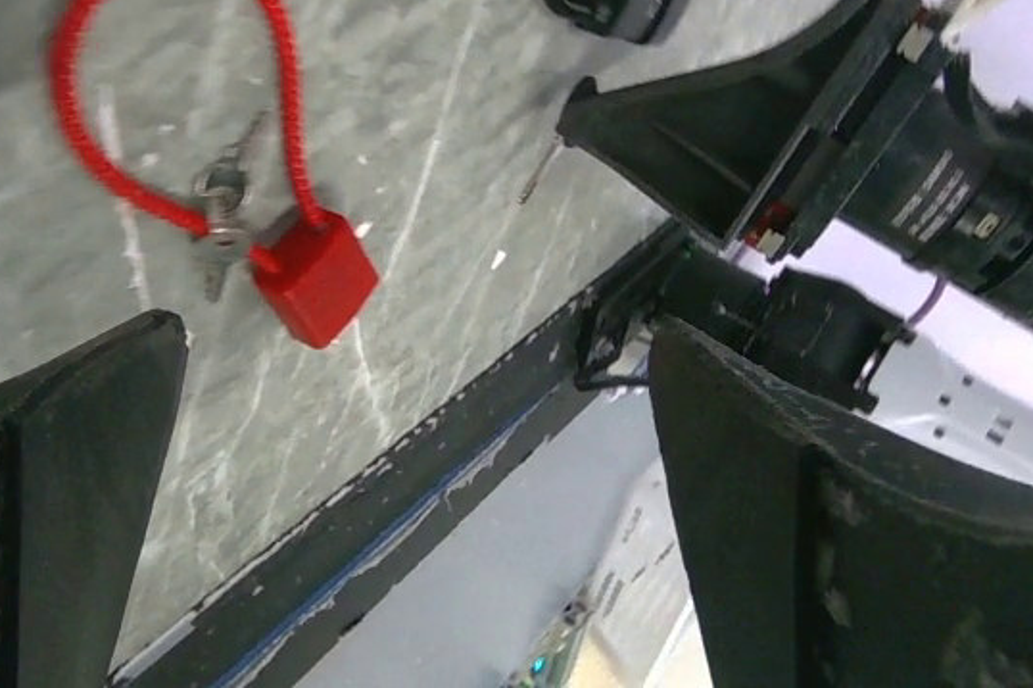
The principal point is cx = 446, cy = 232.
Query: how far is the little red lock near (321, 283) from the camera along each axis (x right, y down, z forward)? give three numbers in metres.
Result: (-0.039, 0.016, 0.256)
